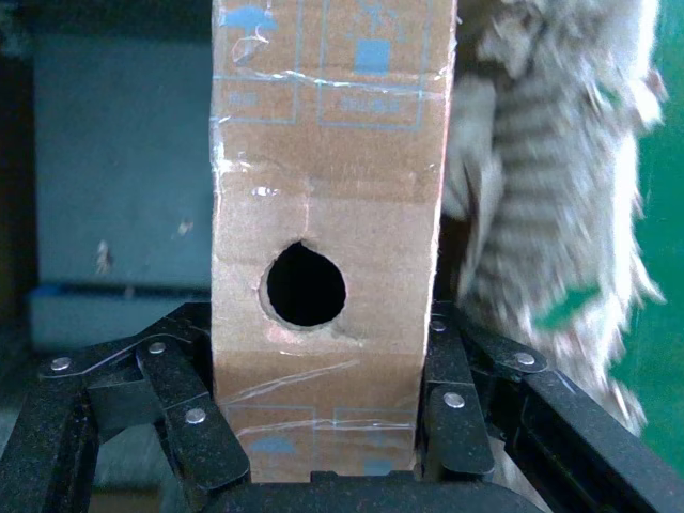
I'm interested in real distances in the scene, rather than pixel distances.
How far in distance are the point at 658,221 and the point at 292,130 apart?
0.274 m

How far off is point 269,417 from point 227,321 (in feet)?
0.082

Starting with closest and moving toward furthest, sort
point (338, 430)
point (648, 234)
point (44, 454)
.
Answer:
point (44, 454) → point (338, 430) → point (648, 234)

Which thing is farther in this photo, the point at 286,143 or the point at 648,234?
the point at 648,234

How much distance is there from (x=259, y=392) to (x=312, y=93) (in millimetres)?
67

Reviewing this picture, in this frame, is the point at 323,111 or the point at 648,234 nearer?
the point at 323,111

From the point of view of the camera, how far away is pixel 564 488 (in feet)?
0.304

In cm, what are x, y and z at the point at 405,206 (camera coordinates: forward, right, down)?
(10.0, 1.3, -1.0)

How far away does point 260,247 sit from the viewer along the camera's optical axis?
10.0 centimetres

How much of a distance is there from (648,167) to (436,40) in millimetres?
241

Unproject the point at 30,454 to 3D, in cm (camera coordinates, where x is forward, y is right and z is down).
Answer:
(7.5, -5.4, 3.4)

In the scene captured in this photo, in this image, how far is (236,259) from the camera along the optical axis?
0.327 feet

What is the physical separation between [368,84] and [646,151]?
0.812 feet

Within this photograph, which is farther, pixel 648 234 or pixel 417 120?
pixel 648 234

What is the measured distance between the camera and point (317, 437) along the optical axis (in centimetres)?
10.8

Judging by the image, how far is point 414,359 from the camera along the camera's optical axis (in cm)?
10.7

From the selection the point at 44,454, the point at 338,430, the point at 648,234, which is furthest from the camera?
the point at 648,234

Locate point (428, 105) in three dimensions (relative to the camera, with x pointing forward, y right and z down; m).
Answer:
(0.097, 0.017, -0.031)

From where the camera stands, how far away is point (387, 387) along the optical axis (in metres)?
0.107

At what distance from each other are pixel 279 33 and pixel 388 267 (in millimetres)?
53

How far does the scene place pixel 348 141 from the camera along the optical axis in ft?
0.318

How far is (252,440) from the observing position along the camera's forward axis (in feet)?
0.353

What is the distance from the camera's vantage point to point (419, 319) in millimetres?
105
